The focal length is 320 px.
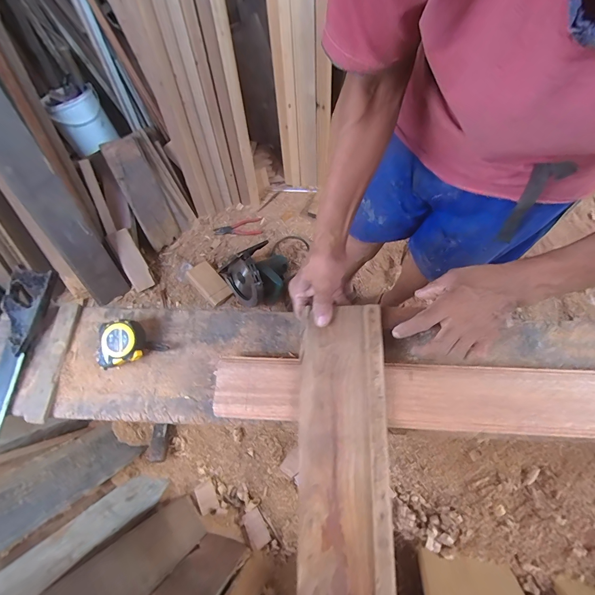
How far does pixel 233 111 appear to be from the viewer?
1.12 metres

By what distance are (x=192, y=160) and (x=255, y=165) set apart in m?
0.25

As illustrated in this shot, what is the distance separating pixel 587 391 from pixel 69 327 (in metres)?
0.79

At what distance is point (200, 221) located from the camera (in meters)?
1.30

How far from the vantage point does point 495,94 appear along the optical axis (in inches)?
10.82

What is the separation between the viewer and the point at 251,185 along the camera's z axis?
131.3 cm

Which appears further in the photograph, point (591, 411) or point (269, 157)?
point (269, 157)

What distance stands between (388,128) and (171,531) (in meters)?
0.94

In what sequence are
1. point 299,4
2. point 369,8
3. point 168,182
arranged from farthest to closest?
1. point 168,182
2. point 299,4
3. point 369,8

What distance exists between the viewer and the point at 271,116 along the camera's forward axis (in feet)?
4.36

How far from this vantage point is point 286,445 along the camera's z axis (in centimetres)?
86.3

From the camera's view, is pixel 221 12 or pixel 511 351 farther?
pixel 221 12

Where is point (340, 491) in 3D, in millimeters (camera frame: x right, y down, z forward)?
(56, 253, 416)

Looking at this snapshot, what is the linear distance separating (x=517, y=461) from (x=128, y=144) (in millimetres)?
1457

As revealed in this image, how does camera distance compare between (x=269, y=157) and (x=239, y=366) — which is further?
(x=269, y=157)

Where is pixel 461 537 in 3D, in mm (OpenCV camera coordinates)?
(359, 527, 701)

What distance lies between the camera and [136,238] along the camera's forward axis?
1170mm

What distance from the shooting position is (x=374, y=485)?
0.41 meters

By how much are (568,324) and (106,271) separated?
1.24m

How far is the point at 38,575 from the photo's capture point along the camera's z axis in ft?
1.85

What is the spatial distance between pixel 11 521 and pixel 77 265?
67.0cm

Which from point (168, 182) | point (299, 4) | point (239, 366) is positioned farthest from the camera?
point (168, 182)

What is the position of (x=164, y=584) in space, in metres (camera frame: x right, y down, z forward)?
(-0.267, 0.574, 0.638)
